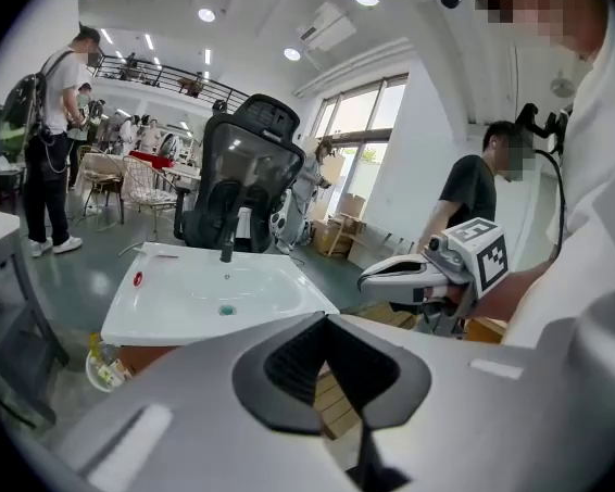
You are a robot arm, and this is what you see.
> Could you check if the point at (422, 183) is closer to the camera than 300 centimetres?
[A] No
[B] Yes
B
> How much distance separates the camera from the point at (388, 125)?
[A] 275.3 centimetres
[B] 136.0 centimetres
A
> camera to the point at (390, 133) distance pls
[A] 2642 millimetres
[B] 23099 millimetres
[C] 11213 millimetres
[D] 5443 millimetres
A
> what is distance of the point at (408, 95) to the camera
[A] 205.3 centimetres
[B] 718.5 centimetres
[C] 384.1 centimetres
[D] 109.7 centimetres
A
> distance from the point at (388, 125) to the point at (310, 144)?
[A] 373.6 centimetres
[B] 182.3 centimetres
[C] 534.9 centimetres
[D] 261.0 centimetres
B
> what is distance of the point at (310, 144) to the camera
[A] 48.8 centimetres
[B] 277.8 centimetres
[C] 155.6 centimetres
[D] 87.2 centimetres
B
